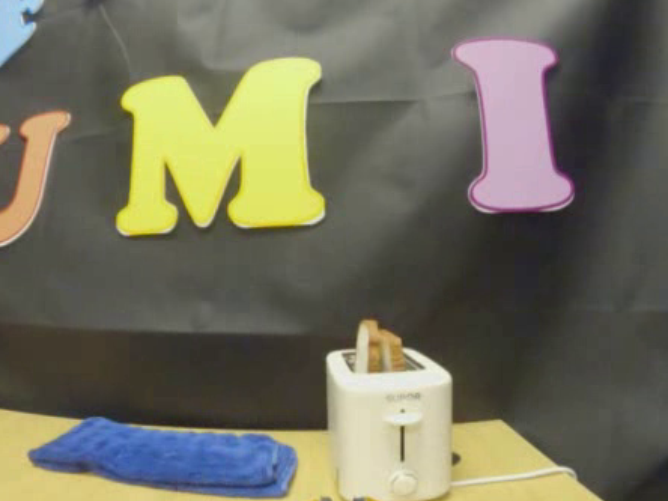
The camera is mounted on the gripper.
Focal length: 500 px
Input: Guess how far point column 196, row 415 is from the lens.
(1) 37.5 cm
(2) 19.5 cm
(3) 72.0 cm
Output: (3) 72.0 cm
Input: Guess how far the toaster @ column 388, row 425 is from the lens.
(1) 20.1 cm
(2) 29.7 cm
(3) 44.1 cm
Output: (3) 44.1 cm
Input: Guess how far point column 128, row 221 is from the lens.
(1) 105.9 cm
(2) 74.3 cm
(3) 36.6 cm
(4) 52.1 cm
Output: (2) 74.3 cm
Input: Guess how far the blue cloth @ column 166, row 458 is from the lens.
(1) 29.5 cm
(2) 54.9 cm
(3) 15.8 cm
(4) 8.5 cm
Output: (2) 54.9 cm
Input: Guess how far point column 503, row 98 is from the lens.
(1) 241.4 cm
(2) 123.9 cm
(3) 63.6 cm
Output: (3) 63.6 cm
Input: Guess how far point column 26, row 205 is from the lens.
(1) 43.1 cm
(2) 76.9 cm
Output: (2) 76.9 cm
